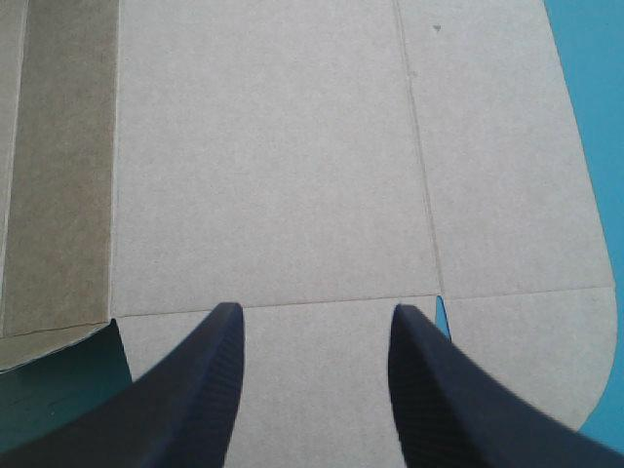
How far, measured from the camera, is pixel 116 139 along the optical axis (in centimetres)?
29.9

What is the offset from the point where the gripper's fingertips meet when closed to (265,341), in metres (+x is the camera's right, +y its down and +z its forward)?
(-0.026, 0.039, 0.139)

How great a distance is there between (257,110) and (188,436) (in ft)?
0.875

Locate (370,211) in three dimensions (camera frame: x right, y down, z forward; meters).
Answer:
(0.037, 0.000, 0.296)

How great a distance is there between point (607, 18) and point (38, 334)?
1.337 ft

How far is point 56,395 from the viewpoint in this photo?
280mm

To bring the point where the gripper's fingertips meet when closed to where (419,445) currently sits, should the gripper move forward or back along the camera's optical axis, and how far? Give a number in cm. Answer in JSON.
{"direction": "back", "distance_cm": 2.8}

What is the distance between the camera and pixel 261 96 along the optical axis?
0.324 meters

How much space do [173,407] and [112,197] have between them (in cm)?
23.3

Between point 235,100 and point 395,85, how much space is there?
0.107 meters

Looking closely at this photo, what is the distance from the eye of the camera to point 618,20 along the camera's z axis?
1.074 ft

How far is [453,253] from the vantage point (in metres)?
0.290

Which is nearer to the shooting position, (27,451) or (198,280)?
(27,451)

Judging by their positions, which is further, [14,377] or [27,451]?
[14,377]

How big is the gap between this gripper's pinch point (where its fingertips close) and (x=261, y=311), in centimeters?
15.0

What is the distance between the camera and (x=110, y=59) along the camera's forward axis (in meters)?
0.331

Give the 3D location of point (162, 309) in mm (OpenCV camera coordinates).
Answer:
(-81, 53, 264)

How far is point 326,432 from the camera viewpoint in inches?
9.82

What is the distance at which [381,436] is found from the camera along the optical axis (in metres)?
0.253

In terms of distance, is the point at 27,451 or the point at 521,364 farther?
the point at 521,364

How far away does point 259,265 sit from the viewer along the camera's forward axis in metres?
0.277

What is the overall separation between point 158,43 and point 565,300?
1.009ft

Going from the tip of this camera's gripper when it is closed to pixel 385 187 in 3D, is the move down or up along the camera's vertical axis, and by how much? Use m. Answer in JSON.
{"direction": "up", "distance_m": 0.047}

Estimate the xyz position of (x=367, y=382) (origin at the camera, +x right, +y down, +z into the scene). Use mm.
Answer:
(30, 93, 261)

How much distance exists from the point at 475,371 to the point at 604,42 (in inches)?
12.65
